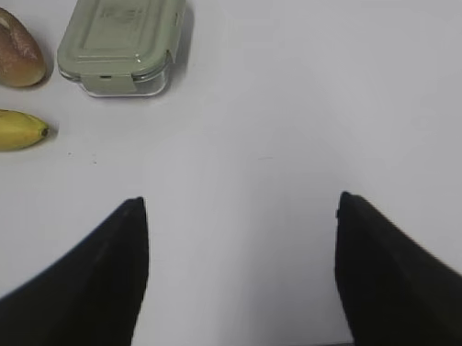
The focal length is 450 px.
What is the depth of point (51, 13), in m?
0.53
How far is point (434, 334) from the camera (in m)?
0.07
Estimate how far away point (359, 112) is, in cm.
41.3
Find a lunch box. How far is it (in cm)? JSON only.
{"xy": [119, 18], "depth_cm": 42.6}
